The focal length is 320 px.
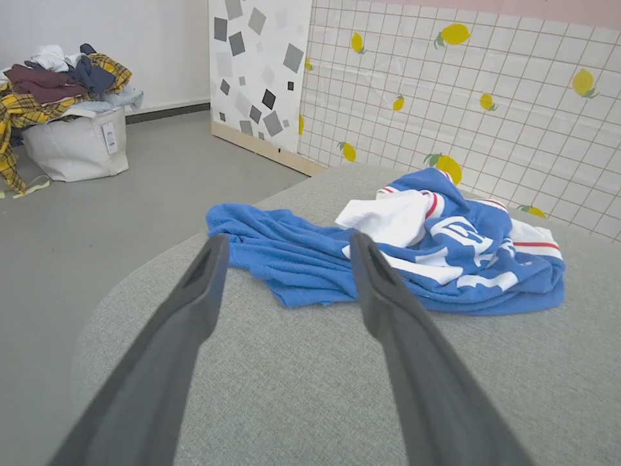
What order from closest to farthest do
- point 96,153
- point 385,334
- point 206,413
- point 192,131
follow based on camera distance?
point 385,334, point 206,413, point 96,153, point 192,131

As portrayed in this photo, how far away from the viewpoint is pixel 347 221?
30.1cm

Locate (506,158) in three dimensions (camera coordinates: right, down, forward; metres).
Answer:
(0.530, -0.203, 0.898)

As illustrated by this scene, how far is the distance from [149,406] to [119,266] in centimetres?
88.6

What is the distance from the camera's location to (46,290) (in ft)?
2.301

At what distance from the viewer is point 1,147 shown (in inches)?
35.55

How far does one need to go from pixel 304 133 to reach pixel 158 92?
101.2 cm

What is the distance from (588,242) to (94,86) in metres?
1.314

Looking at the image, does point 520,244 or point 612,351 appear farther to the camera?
point 520,244

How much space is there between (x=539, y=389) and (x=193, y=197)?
1088 mm

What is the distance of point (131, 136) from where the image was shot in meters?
1.555

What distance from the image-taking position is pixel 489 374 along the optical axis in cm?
24.1

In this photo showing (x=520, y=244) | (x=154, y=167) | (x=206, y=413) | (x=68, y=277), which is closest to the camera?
(x=206, y=413)

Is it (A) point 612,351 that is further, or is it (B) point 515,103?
(B) point 515,103

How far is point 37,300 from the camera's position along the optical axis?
677 millimetres

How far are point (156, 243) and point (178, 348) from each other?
0.927 m

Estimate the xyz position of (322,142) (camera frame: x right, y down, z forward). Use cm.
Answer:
(4.4, -34.9, 121.0)

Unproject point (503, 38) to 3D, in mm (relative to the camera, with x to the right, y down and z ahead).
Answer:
(472, -476, 786)

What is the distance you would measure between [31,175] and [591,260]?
5.327 feet

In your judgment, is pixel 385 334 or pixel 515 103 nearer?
pixel 385 334

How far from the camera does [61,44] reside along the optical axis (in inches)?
48.14

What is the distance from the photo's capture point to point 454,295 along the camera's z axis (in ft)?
0.871

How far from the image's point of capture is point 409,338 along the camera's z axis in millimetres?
74
